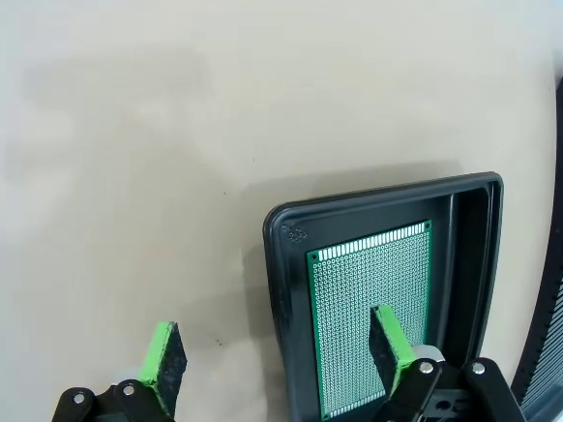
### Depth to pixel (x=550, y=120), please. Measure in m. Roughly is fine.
0.22 meters.

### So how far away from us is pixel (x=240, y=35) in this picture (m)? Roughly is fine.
Close to 0.13 meters.

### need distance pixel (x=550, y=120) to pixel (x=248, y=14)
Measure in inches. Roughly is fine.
10 inches or so.

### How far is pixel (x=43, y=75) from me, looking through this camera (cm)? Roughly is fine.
Close to 10 centimeters.

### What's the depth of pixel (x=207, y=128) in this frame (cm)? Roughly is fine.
Roughly 13 centimeters from the viewpoint.

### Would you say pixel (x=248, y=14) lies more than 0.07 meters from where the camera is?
yes

